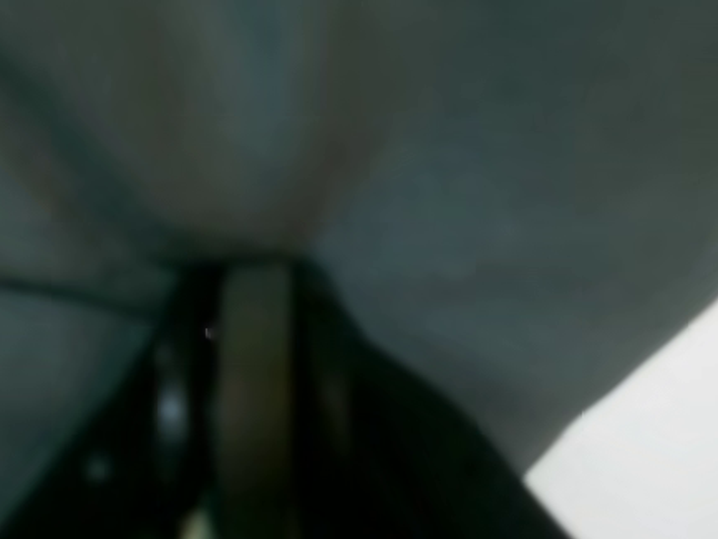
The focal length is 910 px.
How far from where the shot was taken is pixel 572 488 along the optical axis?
15.7 cm

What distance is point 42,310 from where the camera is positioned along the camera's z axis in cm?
11.5

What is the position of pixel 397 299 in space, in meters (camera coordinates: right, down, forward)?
(0.005, 0.004, 0.127)

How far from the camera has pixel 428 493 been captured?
0.077 meters

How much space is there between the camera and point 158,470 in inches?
3.24

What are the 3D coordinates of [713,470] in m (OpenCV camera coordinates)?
(0.064, 0.037, 0.170)

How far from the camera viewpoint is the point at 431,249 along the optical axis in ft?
0.415

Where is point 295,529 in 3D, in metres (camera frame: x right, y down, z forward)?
(-0.007, 0.028, 0.096)

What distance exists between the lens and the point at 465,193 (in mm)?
127

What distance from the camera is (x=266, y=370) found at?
97 mm

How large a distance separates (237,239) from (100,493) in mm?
47

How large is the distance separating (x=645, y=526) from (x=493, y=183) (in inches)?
3.12

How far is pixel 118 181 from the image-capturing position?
4.41 inches

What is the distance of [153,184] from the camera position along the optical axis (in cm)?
11.3
